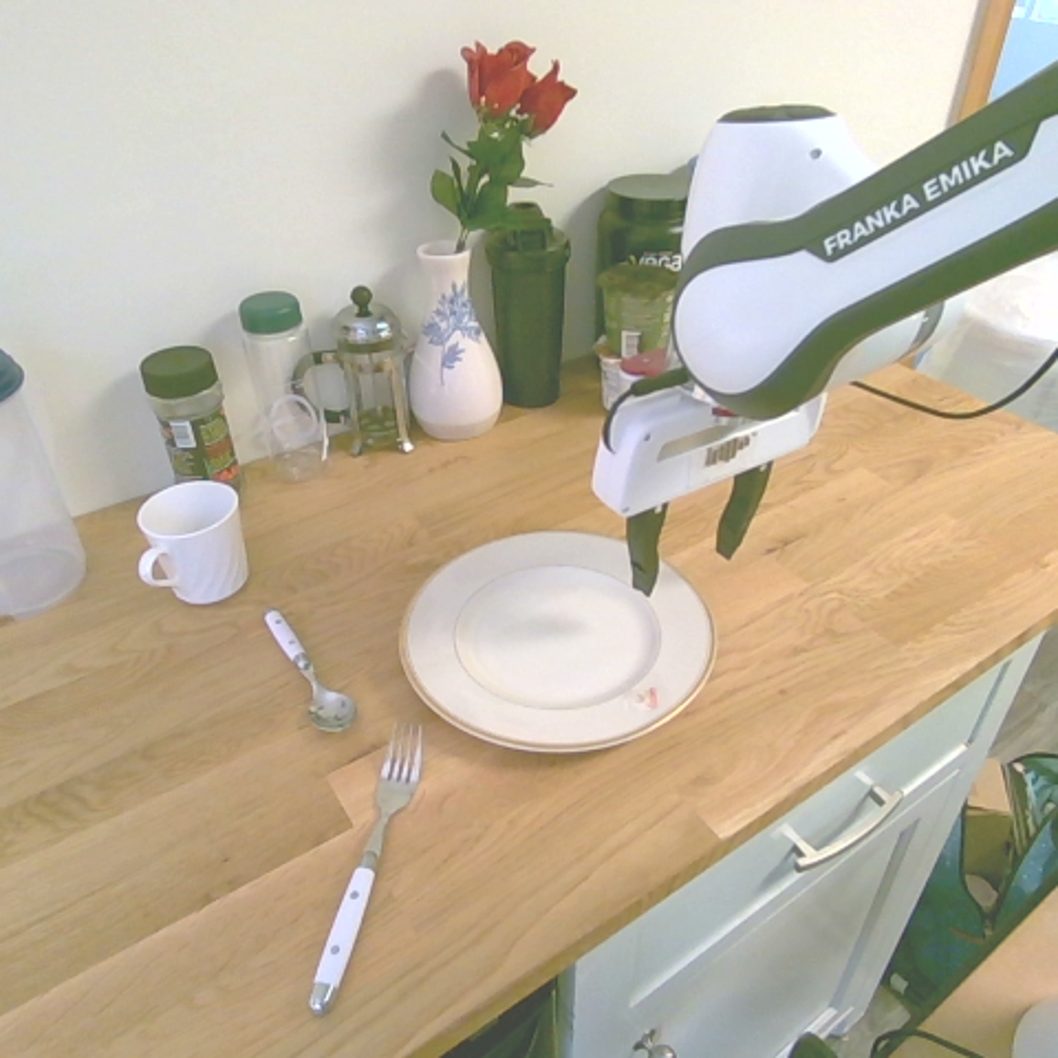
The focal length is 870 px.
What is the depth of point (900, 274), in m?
0.365
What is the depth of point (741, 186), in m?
0.494
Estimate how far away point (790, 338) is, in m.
0.405
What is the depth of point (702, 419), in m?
0.588
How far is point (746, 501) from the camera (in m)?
0.685
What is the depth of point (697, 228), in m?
0.524
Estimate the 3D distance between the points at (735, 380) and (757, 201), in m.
0.131
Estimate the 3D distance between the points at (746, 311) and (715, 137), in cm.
15.3
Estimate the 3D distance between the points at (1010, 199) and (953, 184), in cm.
2.2
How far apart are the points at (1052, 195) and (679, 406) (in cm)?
27.6
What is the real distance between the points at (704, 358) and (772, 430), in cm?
22.1
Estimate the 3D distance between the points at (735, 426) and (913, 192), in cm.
27.4
